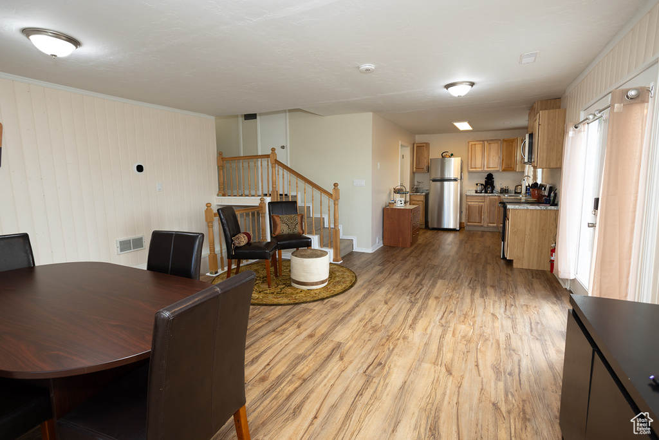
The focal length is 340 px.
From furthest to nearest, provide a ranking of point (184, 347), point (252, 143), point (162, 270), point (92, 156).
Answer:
point (252, 143) → point (92, 156) → point (162, 270) → point (184, 347)

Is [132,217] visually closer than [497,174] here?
Yes

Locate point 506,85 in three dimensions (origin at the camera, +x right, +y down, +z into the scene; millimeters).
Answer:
(2016, -1530, 3828)

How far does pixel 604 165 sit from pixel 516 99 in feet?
8.88

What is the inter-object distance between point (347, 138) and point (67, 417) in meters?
5.12

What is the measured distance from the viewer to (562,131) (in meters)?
4.12

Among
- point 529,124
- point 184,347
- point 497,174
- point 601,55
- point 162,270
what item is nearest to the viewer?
point 184,347

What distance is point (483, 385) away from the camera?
212 cm

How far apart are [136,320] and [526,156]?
529 centimetres

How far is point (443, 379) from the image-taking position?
220cm

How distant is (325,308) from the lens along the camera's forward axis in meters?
3.39

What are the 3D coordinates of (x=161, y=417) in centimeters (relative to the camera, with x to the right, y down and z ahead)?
(-52, 61, 104)

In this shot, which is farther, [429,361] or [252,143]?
[252,143]

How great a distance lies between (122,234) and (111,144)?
112 centimetres

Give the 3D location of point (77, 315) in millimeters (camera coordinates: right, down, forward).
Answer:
(-1047, 399, 1399)

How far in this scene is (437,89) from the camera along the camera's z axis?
4.01m

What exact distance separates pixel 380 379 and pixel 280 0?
94.6 inches

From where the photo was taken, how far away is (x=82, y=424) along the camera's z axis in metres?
1.15

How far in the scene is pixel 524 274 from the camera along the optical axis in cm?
446

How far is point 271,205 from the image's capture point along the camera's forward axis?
4.76 metres

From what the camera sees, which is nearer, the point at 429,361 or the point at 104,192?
the point at 429,361

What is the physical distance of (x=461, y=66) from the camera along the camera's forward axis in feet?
10.4

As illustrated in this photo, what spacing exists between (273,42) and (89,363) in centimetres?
234
